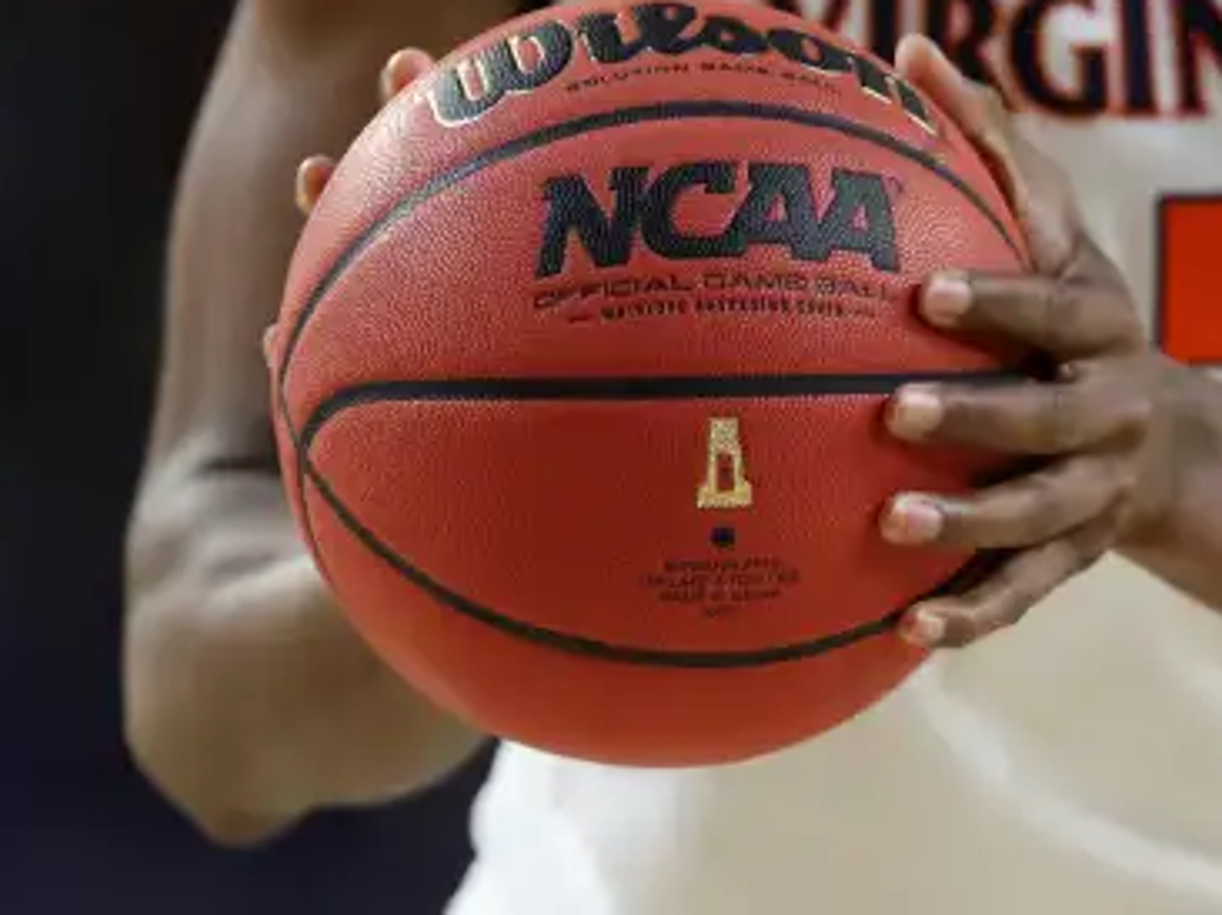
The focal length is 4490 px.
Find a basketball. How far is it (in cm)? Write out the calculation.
Position in the image: (636, 379)
Opposite edges: (549, 746), (722, 5)
Apparent size = √((722 − 549)² + (746 − 5)²) = 761 px
Real size ≈ 23.9 cm
Distance from the camera = focal length × real size / apparent size = 4490 × 23.9 / 761 = 141.0 cm
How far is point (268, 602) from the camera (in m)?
1.745
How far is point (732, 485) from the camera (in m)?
1.383
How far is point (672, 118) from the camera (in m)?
1.422
